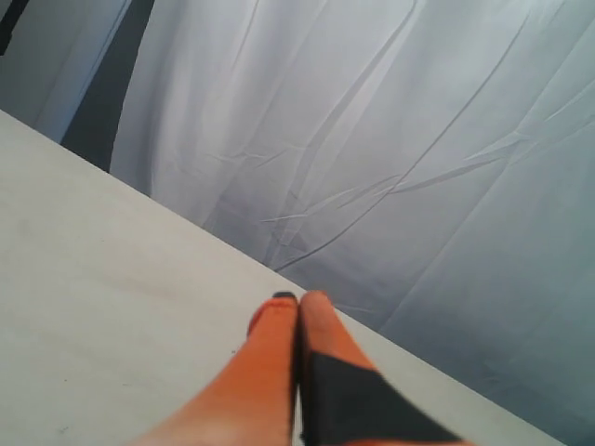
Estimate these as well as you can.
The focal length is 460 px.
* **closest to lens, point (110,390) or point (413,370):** Point (110,390)
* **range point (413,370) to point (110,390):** 53 cm
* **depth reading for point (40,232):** 48 cm
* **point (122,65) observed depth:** 83 cm
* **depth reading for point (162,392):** 39 cm
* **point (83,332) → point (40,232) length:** 14 cm
